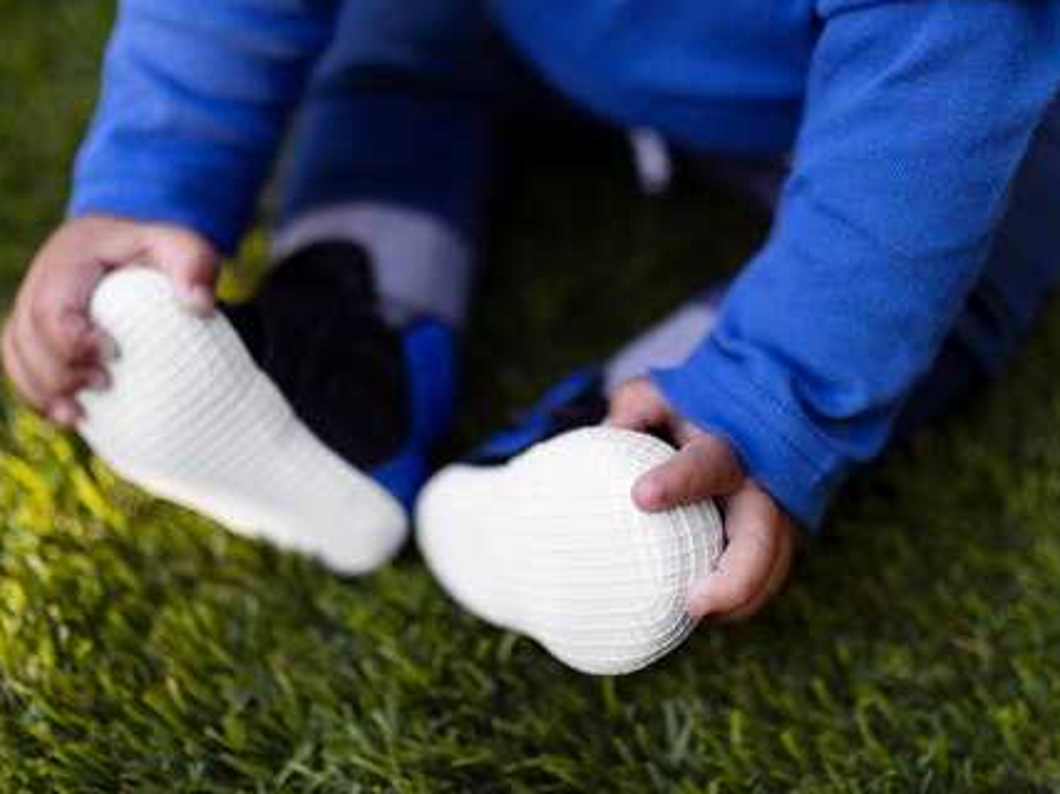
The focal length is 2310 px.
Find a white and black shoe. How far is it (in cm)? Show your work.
Position in the image: (274, 408)
Opposite edges: (110, 363), (433, 442)
Apparent size = √((433 - 110)² + (442 - 363)²) = 333 px
Actual size ≈ 9.8 cm
Distance from the camera = focal length · actual size / apparent size = 2310 · 9.8 / 333 = 68.0 cm
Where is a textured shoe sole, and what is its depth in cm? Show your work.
Position in the image: (224, 432)
Opposite edges: (90, 316), (381, 564)
Apparent size = √((381 - 90)² + (564 - 316)²) = 382 px
Actual size ≈ 10.9 cm
Distance from the camera = focal length · actual size / apparent size = 2310 · 10.9 / 382 = 65.9 cm
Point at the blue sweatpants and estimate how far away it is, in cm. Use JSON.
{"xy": [472, 90], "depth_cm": 82.5}
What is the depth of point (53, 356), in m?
0.65
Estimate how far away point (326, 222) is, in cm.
77.1
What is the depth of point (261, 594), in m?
0.69
